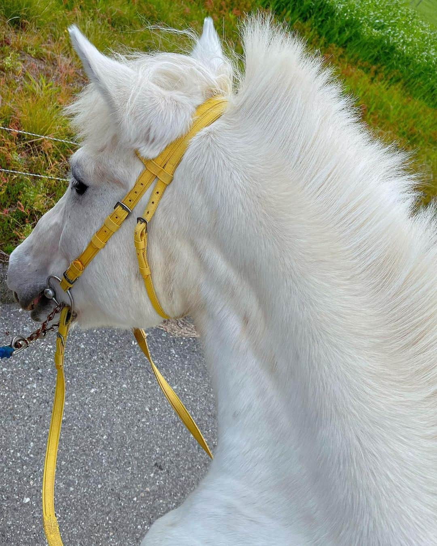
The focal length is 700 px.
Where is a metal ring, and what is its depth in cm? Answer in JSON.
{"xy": [66, 291], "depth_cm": 112.4}
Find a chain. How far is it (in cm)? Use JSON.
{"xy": [37, 332], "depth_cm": 121.0}
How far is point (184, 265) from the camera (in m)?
0.983
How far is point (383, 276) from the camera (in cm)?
89.1
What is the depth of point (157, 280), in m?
1.008
